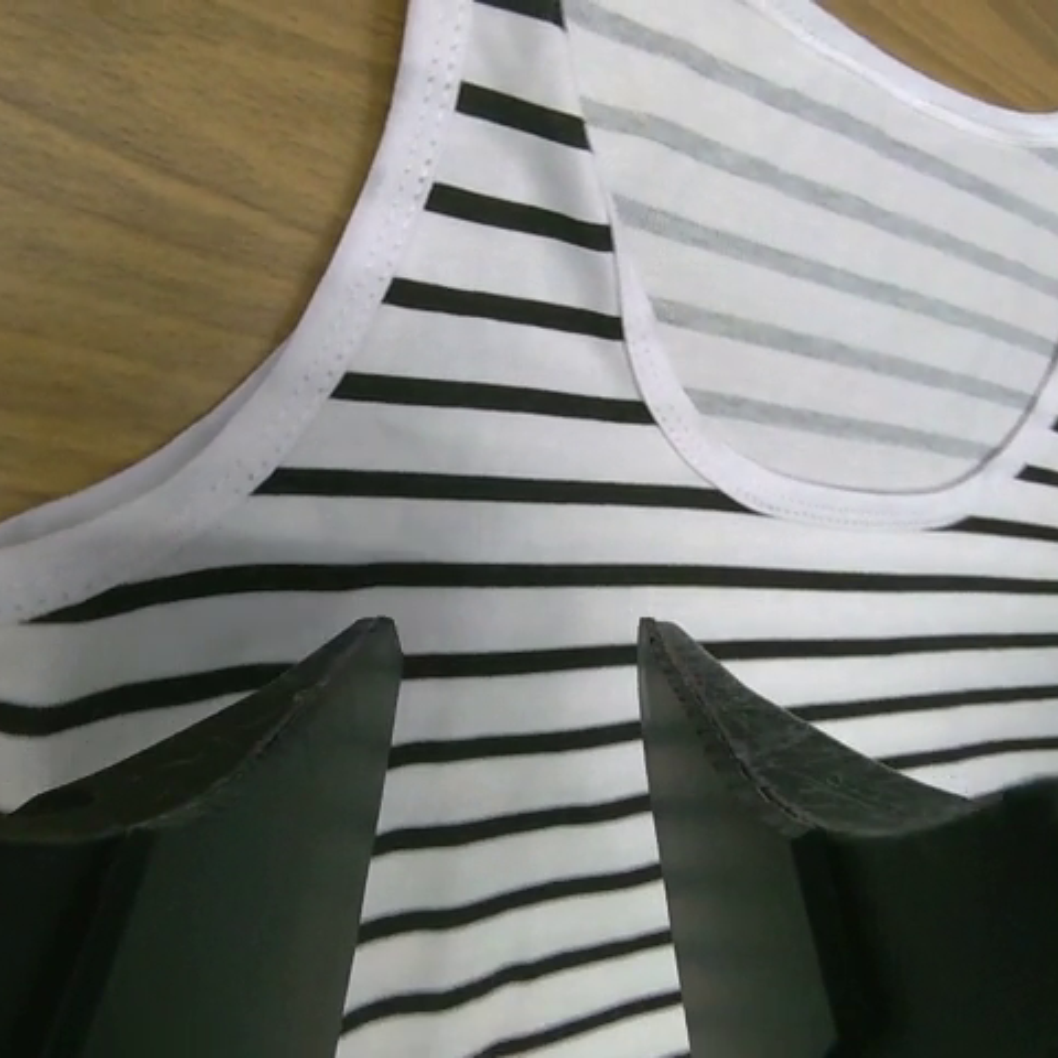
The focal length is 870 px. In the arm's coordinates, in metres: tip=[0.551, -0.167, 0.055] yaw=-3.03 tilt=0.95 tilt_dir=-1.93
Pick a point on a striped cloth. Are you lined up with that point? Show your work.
Striped cloth: at (810, 331)
Where the gripper would land if it went straight down: (440, 611)
Error right in the image ≈ 0.102 m
Error up in the image ≈ 0.064 m
Image right, in the arm's axes = (cos(yaw), sin(yaw)) = (cos(-3.03), sin(-3.03)) = (-0.994, -0.111)
Image up, in the arm's axes = (-sin(yaw), cos(yaw)) = (0.111, -0.994)
Move = error right × image right + error up × image up = 0.102 × (-0.994, -0.111) + 0.064 × (0.111, -0.994) = (-0.094, -0.075) m
New position = tip + move = (0.551, -0.167) + (-0.094, -0.075) = (0.457, -0.242) m
Length of the move = √((-0.094)² + (-0.075)²) = 0.120 m
Lined up (within 0.02 m)? 0.120 ≥ 0.02, so no
